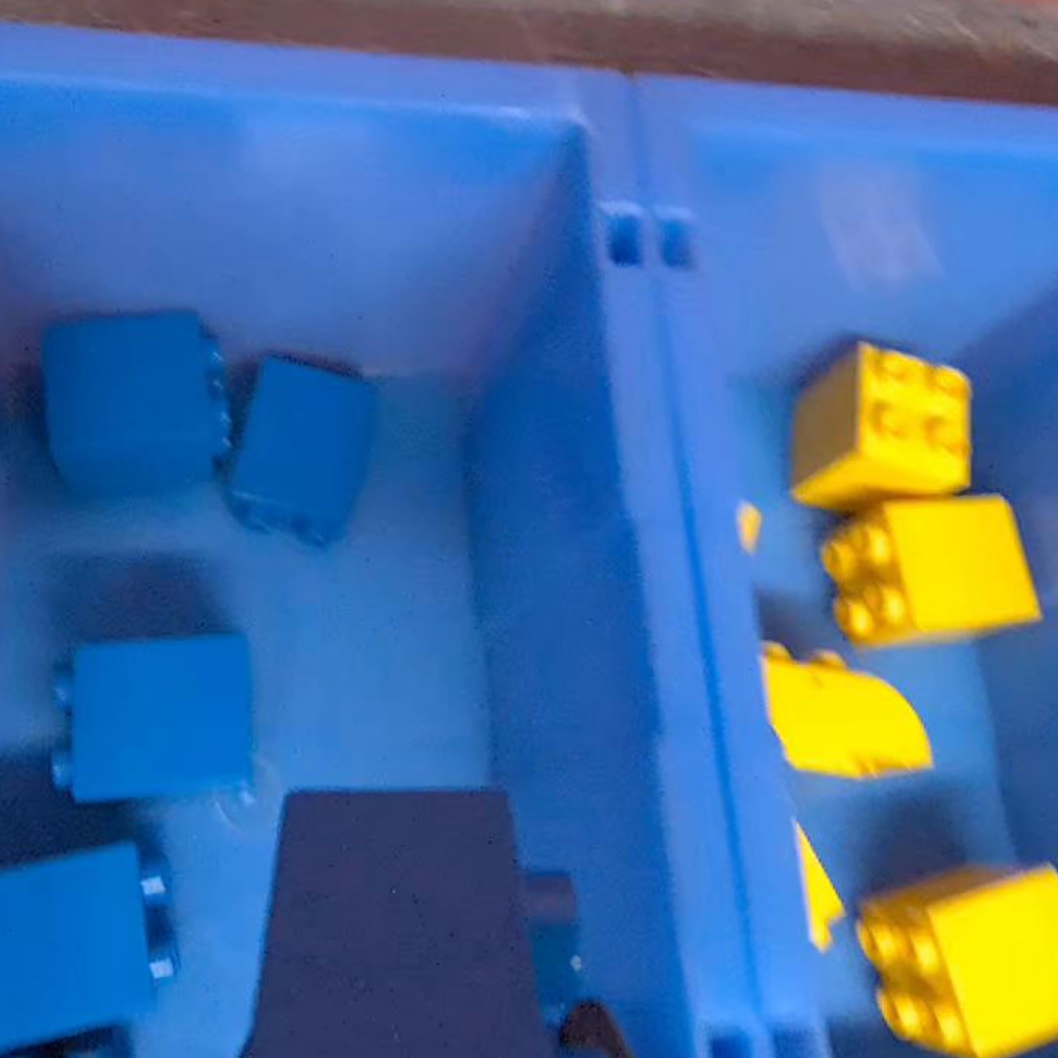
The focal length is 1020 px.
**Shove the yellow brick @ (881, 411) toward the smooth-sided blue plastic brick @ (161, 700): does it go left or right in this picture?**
Left

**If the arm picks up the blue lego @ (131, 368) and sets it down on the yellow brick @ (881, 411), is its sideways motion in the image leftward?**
No

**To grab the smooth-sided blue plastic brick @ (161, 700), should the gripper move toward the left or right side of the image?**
Left

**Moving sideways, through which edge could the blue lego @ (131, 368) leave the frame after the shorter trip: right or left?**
Left

